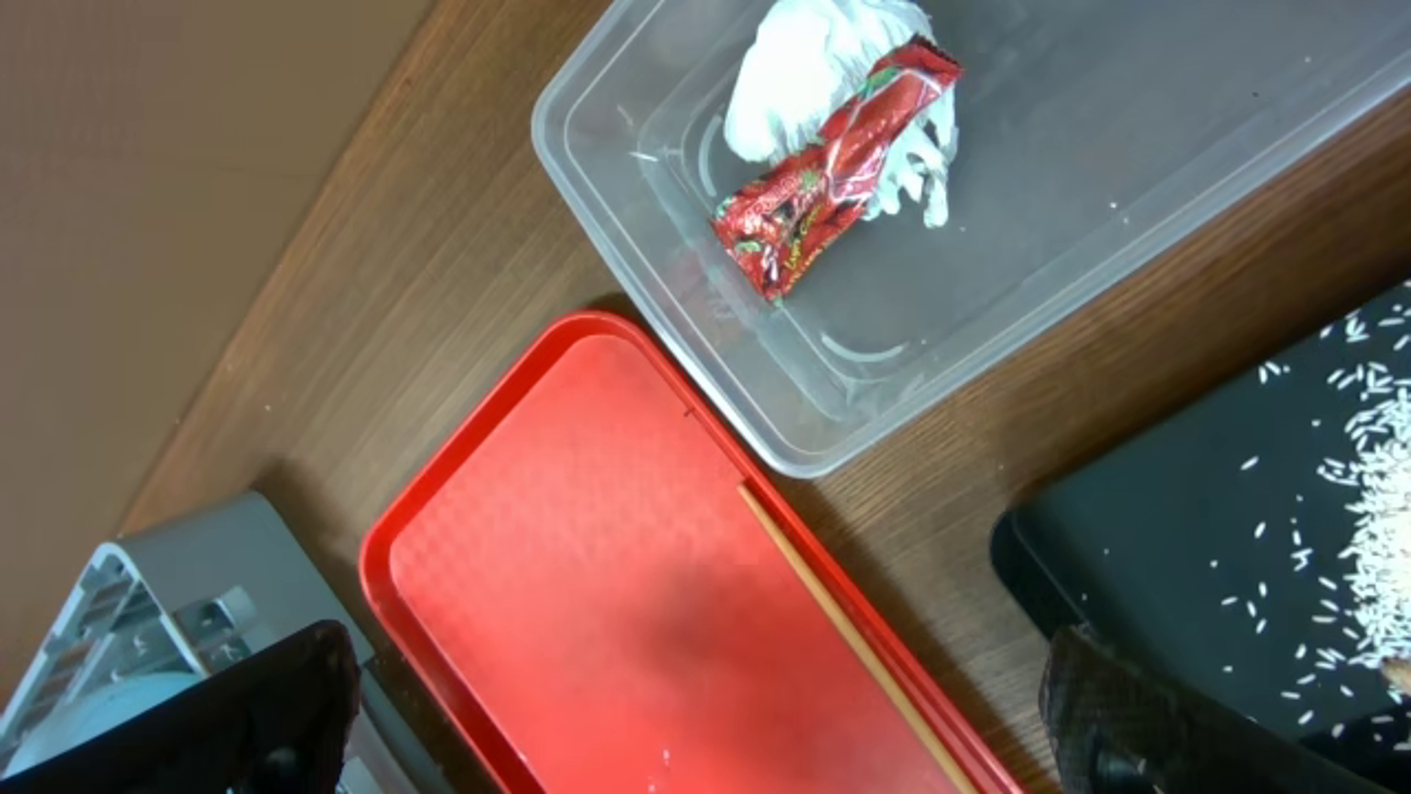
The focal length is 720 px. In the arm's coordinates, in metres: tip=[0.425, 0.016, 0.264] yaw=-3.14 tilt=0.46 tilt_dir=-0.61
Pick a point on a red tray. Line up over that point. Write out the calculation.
Red tray: at (633, 660)
Spot straight below the gripper: (889, 415)
Gap right in the picture ~ -0.157 m
Gap up in the picture ~ -0.184 m
Picture right, in the arm's axes = (cos(yaw), sin(yaw)) = (cos(-3.14), sin(-3.14)) = (-1.000, -0.002)
Picture up, in the arm's axes = (-sin(yaw), cos(yaw)) = (0.002, -1.000)
Move = gap right * picture right + gap up * picture up = -0.157 * (-1.000, -0.002) + (-0.184) * (0.002, -1.000) = (0.157, 0.184) m
Target = tip + move = (0.425, 0.016) + (0.157, 0.184) = (0.582, 0.200) m
Length of the move = sqrt(0.157**2 + 0.184**2) = 0.242 m
Already lined up (within 0.02 m)? 0.242 >= 0.02, so no
